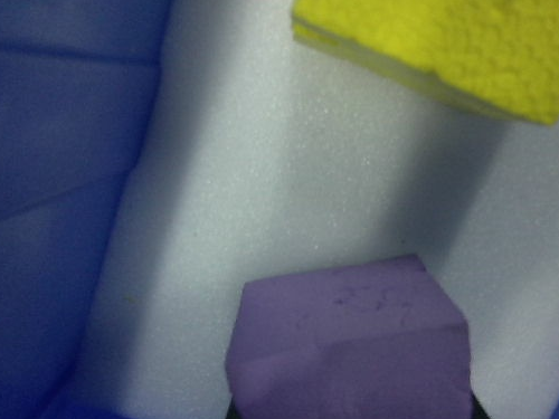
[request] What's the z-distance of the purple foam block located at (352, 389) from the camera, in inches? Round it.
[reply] Roughly 5in.
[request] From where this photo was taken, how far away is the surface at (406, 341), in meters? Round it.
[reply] Looks like 0.12m.
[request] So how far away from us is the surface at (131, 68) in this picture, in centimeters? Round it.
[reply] Roughly 14cm.
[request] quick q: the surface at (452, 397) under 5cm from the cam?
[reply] No
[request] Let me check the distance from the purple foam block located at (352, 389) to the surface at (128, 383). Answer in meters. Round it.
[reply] 0.10m or so.
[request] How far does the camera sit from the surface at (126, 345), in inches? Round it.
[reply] It's roughly 7in from the lens.
